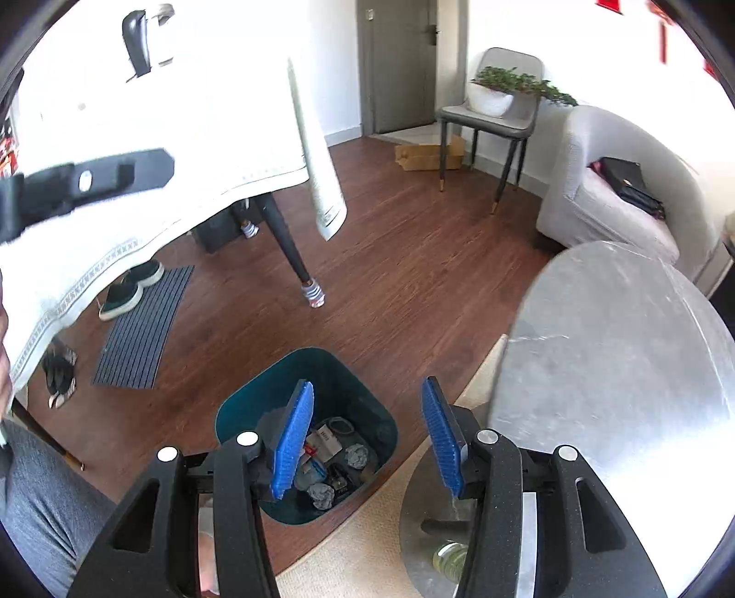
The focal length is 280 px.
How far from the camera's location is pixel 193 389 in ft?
2.230

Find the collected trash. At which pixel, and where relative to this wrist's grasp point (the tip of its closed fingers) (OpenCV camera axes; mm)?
(328,464), offset (-85, 304, 424)

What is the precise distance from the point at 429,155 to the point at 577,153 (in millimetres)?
1058

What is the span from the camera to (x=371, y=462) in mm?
557

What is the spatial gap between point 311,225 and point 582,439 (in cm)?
117.9

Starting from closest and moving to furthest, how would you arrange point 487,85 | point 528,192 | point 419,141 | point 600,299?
1. point 600,299
2. point 487,85
3. point 528,192
4. point 419,141

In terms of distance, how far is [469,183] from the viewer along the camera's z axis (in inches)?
54.86

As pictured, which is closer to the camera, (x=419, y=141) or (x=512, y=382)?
(x=512, y=382)

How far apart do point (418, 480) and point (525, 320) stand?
1.298ft

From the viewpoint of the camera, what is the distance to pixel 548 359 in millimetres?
141

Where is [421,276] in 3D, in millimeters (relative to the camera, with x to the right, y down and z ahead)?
(184, -111, 927)

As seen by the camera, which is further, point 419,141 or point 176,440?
point 419,141

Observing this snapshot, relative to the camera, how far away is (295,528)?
463 mm

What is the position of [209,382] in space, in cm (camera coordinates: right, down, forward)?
(-45.0, 20.6, 69.7)

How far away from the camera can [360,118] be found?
6.190ft

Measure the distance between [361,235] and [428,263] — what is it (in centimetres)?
29.6

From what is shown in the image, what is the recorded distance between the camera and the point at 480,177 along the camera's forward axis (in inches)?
57.19

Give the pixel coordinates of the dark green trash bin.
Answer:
(257,413)

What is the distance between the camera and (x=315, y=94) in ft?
4.982
